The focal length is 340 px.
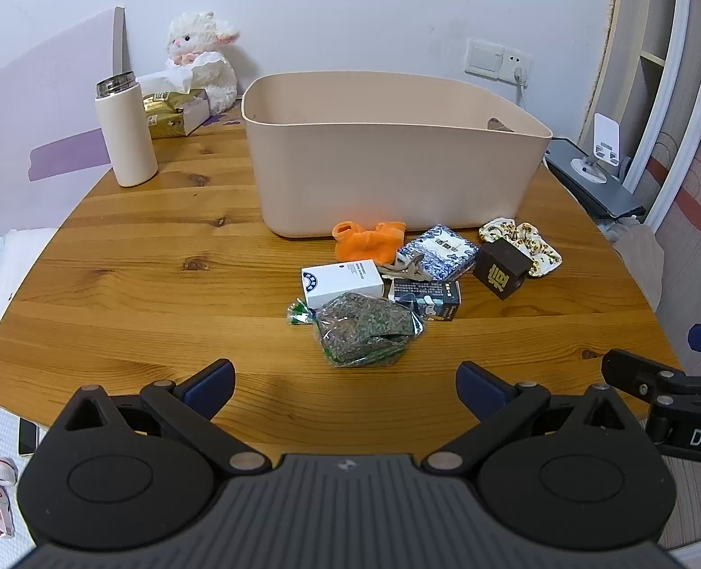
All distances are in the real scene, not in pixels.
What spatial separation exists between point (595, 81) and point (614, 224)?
0.453m

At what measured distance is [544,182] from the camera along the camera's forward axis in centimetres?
45.1

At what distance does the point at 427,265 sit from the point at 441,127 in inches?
4.35

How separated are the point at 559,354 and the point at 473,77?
684 millimetres

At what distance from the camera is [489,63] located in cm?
60.8

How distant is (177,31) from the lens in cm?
44.6

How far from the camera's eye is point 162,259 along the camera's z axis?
0.287 m

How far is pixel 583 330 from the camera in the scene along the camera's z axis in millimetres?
255

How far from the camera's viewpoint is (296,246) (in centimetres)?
30.7

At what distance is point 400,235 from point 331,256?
6.5 cm

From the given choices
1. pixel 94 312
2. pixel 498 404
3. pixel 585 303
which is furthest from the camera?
pixel 585 303

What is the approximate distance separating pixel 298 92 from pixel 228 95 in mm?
310

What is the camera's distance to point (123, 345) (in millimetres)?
220

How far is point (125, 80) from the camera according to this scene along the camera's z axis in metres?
0.290

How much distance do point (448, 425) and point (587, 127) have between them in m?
0.940

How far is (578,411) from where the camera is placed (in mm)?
71

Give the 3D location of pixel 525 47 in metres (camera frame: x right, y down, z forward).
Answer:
(0.418, -0.559, 0.566)

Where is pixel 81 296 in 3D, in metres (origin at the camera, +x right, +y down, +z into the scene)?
(-0.259, 0.012, 0.248)

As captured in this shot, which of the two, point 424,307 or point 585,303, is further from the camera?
point 585,303

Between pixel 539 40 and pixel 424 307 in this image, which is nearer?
pixel 424 307

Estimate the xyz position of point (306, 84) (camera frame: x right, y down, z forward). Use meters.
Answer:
(-0.053, -0.247, 0.360)

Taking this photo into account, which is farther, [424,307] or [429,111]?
[429,111]

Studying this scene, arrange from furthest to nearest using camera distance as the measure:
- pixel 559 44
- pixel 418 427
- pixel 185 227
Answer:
pixel 559 44 → pixel 185 227 → pixel 418 427
